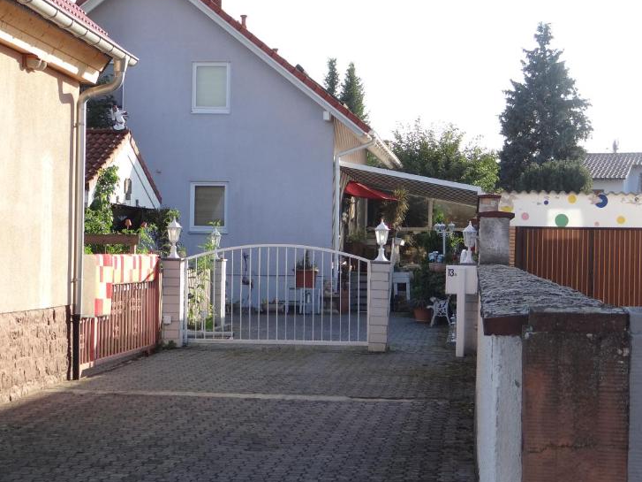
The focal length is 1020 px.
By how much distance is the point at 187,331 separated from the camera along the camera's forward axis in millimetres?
16686

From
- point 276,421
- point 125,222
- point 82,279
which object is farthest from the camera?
point 125,222

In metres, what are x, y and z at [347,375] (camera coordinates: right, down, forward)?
(0.34, 1.74, 13.21)

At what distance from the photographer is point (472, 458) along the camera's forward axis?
7.96 metres

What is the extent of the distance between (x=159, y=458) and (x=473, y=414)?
11.2 ft

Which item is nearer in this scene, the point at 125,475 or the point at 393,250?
the point at 125,475

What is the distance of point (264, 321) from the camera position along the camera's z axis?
2158cm

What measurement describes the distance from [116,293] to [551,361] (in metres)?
11.3

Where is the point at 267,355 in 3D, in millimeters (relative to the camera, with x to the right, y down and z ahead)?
(-822, 1739, 15532)

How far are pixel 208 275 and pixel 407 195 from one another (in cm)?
1184

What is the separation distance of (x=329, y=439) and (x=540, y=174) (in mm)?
47656

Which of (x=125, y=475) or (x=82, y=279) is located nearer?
(x=125, y=475)

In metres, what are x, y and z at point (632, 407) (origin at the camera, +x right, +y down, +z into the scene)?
(0.90, 0.48, 2.96)

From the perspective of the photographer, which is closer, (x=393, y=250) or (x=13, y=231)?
(x=13, y=231)

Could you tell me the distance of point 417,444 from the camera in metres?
8.61

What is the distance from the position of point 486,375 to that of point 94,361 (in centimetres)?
855

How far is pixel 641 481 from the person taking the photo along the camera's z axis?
2.95 meters

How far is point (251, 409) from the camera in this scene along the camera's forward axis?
1020 centimetres

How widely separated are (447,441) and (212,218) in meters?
16.9

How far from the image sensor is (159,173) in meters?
24.9

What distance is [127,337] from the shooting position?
47.1ft

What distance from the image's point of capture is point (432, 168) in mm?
46229

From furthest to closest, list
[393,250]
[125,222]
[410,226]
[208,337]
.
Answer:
[410,226] → [393,250] → [125,222] → [208,337]
